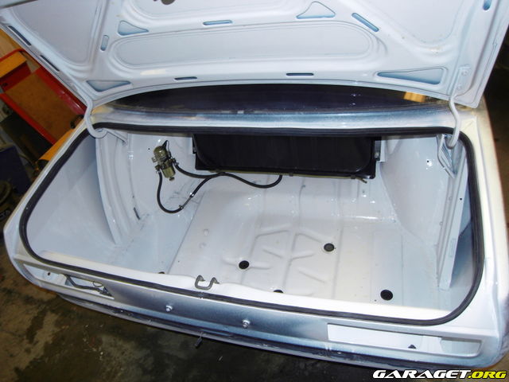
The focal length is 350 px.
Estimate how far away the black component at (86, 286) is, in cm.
107.8
